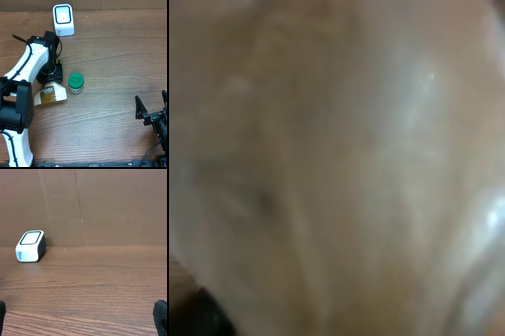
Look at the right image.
Query: What is the forward (approach-axis) distance from the jaw tips to the blurred pouch at pixel x=324, y=177?
Result: To be level with the blurred pouch at pixel x=324, y=177, the gripper must still advance 3.3cm.
Query: Estimate the sideways and vertical offset of the blurred pouch at pixel x=324, y=177 from the gripper's line of sight.
Result: To point right at the blurred pouch at pixel x=324, y=177, I need to shift 0.1cm right and 2.2cm up.
